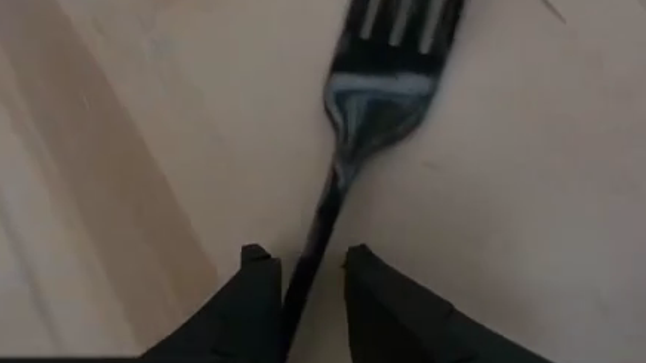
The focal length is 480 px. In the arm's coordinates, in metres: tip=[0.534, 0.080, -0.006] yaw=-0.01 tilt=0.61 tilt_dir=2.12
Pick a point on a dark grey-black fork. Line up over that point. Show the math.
Dark grey-black fork: at (388, 55)
Spot straight below the gripper: (324, 275)
Error right in the image ~ 0.018 m
Error up in the image ~ 0.046 m
Image right, in the arm's axes = (cos(yaw), sin(yaw)) = (cos(-0.01), sin(-0.01)) = (1.000, -0.010)
Image up, in the arm's axes = (-sin(yaw), cos(yaw)) = (0.010, 1.000)
Move = error right * image right + error up * image up = 0.018 * (1.000, -0.010) + 0.046 * (0.010, 1.000) = (0.018, 0.046) m
Target = tip + move = (0.534, 0.080) + (0.018, 0.046) = (0.552, 0.126) m
Length of the move = sqrt(0.018**2 + 0.046**2) = 0.049 m
Lined up to begin with (within 0.02 m)? 0.049 >= 0.02, so no
